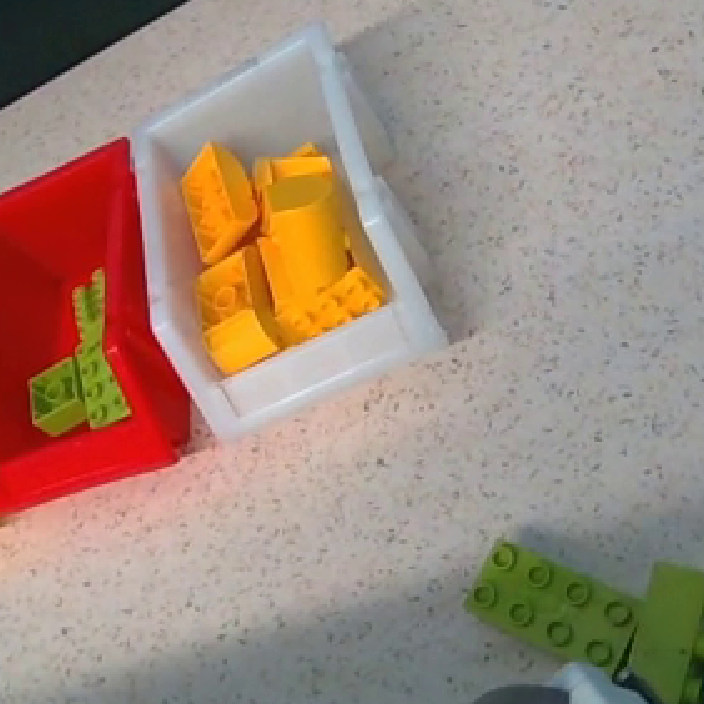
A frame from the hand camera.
How far is the white bin at (295, 96) from me, looking through this camera?
20.4 inches.
How long is the lime green lego at (562, 612) at its longest point?
2.4 inches.
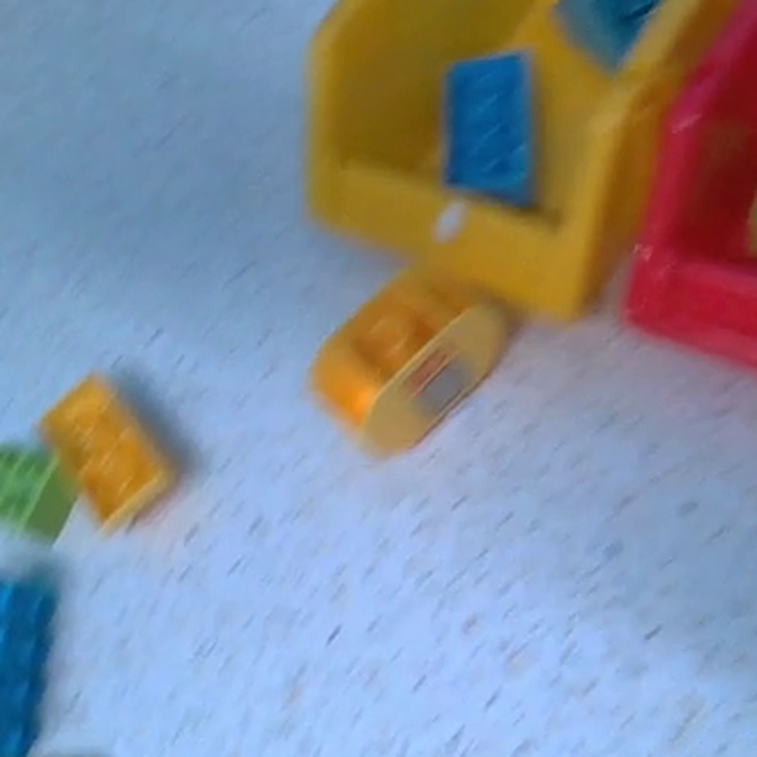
How far is the small lime green lego at (24, 493) from me, looking through this camera?
13.7 inches.
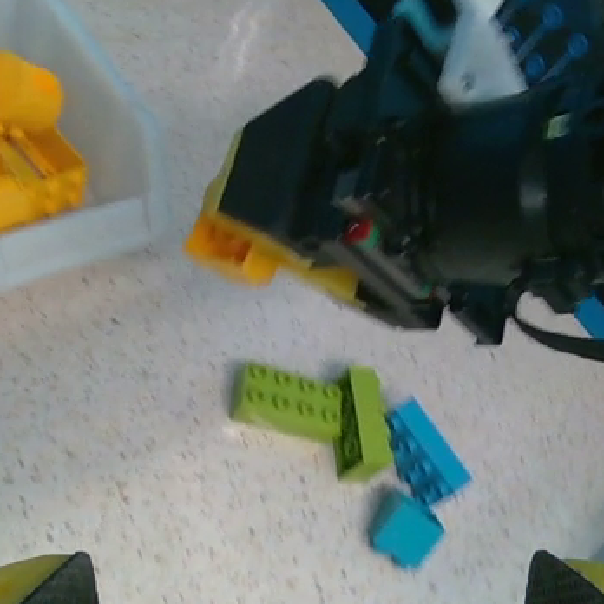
How far is the blue lego at (429, 466) from me, looking through this camera?
16.1 inches.
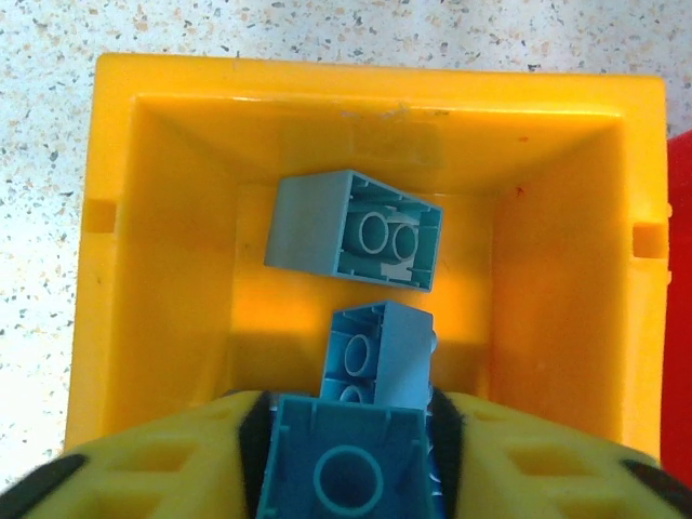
How far is the yellow bin at (542, 167) from me, looking through this camera?
4.5 inches.
